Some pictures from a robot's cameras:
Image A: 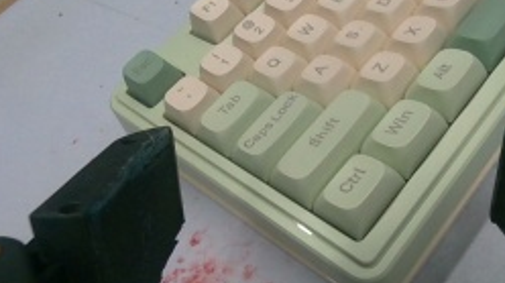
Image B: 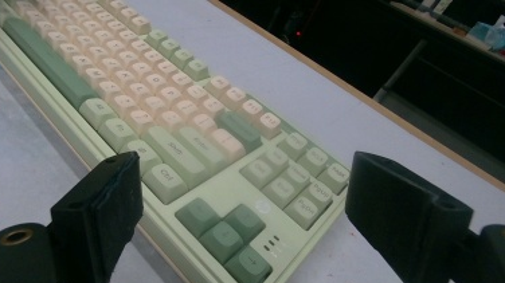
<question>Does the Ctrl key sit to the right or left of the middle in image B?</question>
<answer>Left.</answer>
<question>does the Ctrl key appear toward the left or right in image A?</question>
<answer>Right.</answer>
